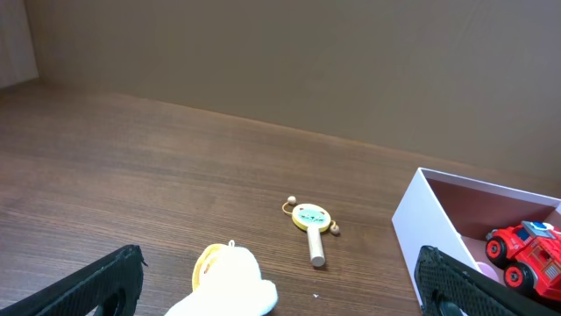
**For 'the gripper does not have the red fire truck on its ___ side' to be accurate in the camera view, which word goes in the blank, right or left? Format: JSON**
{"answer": "left"}

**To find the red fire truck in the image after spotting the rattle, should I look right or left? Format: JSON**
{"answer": "right"}

